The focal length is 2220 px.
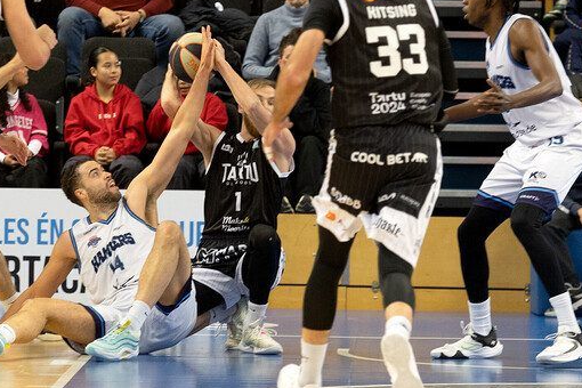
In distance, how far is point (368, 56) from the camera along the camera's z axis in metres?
8.26

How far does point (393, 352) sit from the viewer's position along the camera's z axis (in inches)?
298

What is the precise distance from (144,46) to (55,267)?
22.0 feet

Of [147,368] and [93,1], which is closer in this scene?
[147,368]

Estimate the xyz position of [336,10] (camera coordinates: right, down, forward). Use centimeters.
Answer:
(17, -68, 821)

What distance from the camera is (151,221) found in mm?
11847

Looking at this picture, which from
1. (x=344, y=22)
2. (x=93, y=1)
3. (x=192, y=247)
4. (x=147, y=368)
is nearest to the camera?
(x=344, y=22)

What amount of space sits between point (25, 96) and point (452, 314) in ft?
11.8

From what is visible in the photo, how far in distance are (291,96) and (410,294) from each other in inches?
33.3

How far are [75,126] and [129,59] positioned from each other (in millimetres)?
1353

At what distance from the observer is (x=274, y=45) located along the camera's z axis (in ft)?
58.0

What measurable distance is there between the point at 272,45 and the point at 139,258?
645 cm

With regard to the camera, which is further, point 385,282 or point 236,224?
point 236,224

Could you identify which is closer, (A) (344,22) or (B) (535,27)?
(A) (344,22)

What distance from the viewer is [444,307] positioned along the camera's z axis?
54.1ft

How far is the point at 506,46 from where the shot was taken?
1151 cm

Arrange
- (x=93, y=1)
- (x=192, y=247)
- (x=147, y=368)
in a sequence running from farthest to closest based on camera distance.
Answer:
(x=93, y=1)
(x=192, y=247)
(x=147, y=368)

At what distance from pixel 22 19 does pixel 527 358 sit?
3537 millimetres

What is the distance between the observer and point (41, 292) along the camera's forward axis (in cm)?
1154

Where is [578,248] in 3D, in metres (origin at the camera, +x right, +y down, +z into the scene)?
(2.08, 0.39, 16.17)

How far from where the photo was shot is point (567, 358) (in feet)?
36.6

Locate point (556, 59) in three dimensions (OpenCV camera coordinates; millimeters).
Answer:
(1371, -693, 11484)

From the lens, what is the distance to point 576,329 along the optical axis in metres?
11.5
